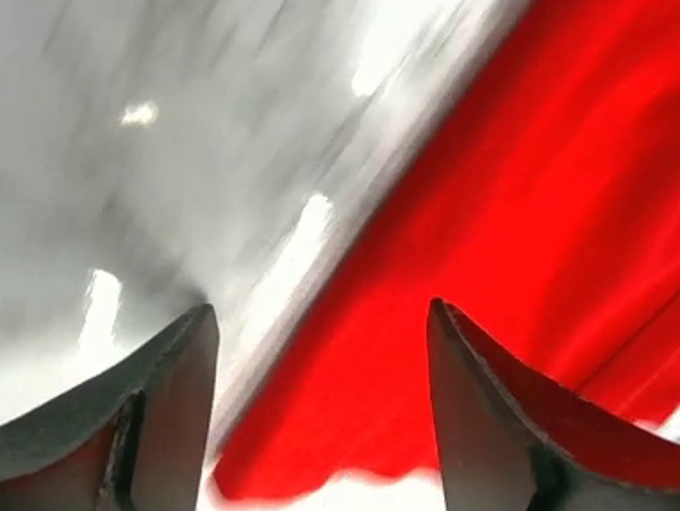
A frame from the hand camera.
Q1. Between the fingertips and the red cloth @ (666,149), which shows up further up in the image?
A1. the red cloth @ (666,149)

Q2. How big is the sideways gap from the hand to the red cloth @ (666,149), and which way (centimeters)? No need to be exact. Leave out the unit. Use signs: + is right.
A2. 8

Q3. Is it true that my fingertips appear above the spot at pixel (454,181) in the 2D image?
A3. no

